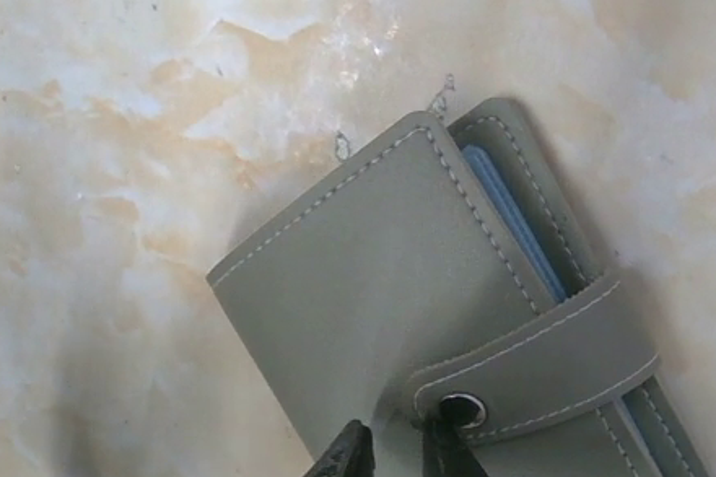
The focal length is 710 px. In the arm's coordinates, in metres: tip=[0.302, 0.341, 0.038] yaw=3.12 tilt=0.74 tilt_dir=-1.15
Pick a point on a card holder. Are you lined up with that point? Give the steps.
Card holder: at (420, 292)
Where the gripper would land if lowered vertically: (411, 424)
Gap right in the image ≈ 0.002 m
Gap up in the image ≈ 0.029 m
Image right, in the arm's axes = (cos(yaw), sin(yaw)) = (cos(3.12), sin(3.12)) = (-1.000, 0.022)
Image up, in the arm's axes = (-sin(yaw), cos(yaw)) = (-0.022, -1.000)
Move = gap right · image right + gap up · image up = 0.002 · (-1.000, 0.022) + 0.029 · (-0.022, -1.000) = (-0.003, -0.029) m
Target = tip + move = (0.302, 0.341) + (-0.003, -0.029) = (0.299, 0.312) m
Distance to move = √((-0.003)² + (-0.029)²) = 0.029 m
Lined up (within 0.02 m)? 0.029 ≥ 0.02, so no
